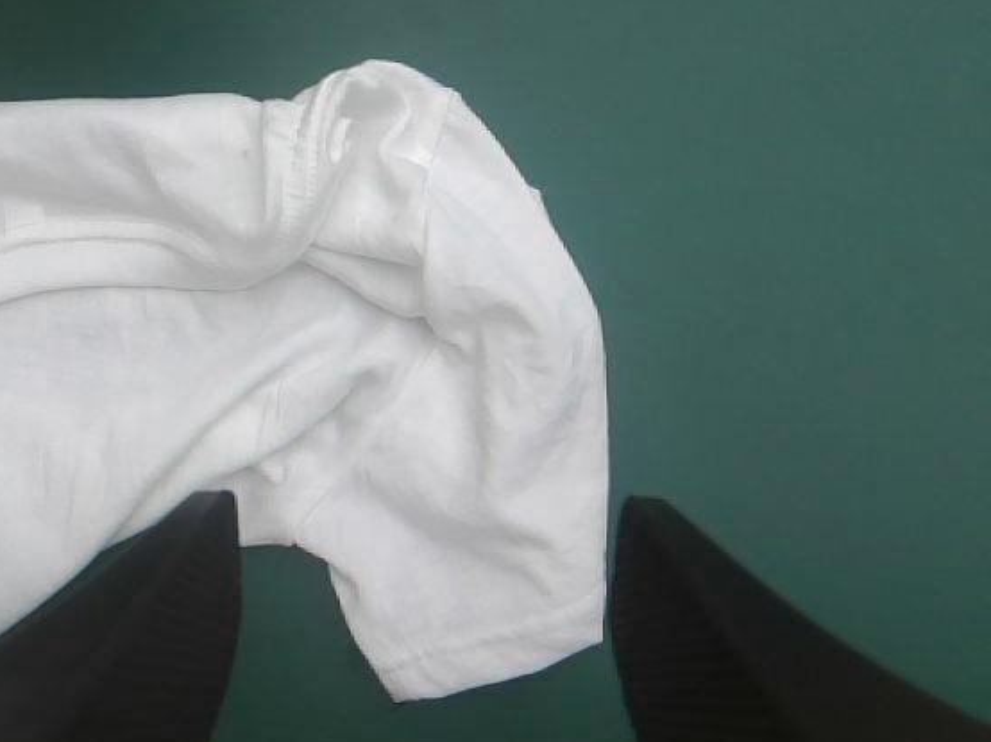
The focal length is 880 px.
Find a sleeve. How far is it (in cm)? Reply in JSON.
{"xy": [457, 526], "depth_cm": 30.9}
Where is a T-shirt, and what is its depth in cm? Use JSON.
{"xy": [313, 304], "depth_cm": 31.6}
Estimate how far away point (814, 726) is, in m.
0.069
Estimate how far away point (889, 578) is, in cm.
31.0
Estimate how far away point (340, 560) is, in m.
0.310
